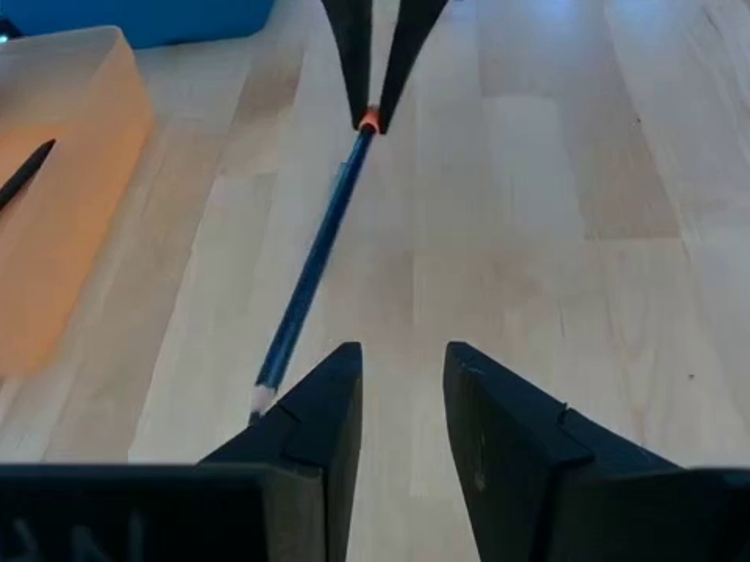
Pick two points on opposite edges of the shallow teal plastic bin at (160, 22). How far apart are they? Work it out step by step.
Physical size ≈ 24.3 cm
Opposite edges: (14, 24), (264, 24)
Apparent size = 264 − 14 = 250 px
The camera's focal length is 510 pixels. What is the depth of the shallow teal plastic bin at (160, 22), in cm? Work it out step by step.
Distance from the camera = focal length × physical size ÷ apparent size = 510 × 24.3 ÷ 250 = 49.6 cm
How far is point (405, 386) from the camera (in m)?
0.25
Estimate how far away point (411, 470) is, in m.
0.23
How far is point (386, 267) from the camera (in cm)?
28.9
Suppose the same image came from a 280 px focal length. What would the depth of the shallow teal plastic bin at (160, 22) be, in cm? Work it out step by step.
Distance from the camera = focal length × physical size ÷ apparent size = 280 × 24.3 ÷ 250 = 27.2 cm
